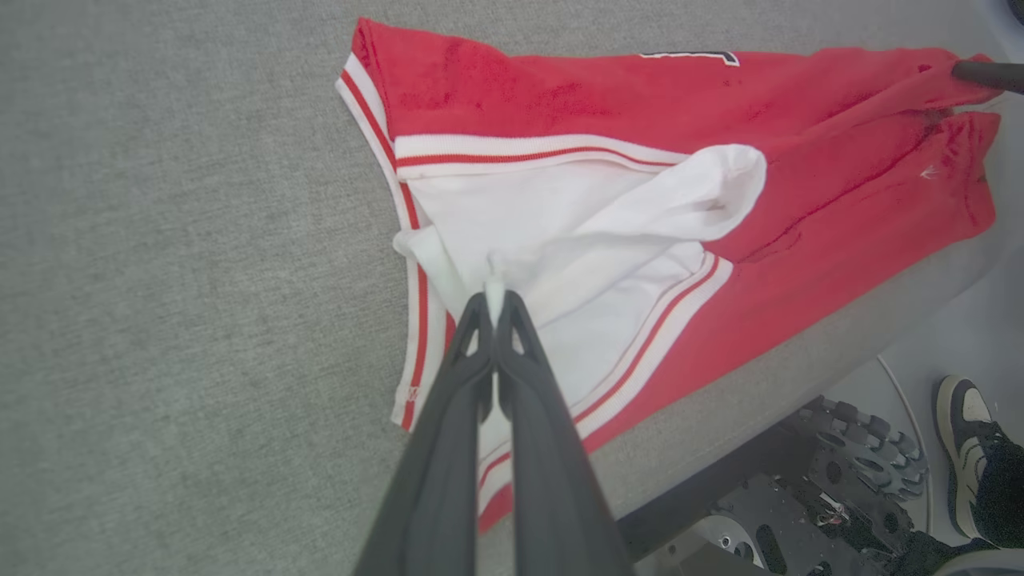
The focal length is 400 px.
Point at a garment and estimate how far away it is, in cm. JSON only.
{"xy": [534, 130], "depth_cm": 19.0}
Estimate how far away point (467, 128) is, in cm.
18.2
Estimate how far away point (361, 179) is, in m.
0.171
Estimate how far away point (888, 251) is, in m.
0.244
